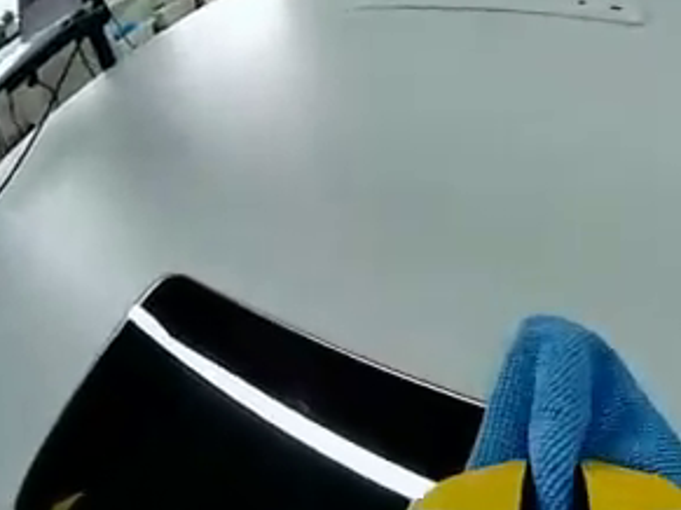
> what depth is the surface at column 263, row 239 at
Looks like 24.0 cm.
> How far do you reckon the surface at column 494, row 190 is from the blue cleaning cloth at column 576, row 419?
13.2 cm or so.
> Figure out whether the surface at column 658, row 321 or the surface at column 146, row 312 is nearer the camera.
The closer one is the surface at column 658, row 321.
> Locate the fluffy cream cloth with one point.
The camera can't see the fluffy cream cloth from here.
